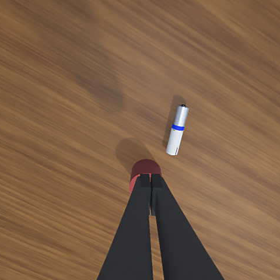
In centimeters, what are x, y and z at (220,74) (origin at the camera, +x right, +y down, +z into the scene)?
(6.6, -5.4, 16.7)

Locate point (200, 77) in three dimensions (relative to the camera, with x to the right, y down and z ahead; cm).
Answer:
(5.1, -5.2, 16.8)

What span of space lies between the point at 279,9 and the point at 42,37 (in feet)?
0.598

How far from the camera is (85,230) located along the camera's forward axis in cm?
22.8

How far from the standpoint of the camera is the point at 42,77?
0.564ft

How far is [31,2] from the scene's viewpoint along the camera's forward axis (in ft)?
0.503

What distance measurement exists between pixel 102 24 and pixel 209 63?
0.295 feet

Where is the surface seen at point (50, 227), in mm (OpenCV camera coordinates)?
(-102, 99, 228)

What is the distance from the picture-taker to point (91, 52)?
0.538ft

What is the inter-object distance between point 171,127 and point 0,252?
25.6 centimetres

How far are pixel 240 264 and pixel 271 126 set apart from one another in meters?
0.165

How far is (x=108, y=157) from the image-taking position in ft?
0.642

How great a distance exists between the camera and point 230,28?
0.510 feet

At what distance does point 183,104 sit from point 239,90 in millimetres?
47

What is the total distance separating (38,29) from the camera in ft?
0.523

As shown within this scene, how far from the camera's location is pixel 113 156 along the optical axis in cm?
19.5

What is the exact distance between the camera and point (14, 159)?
0.655ft
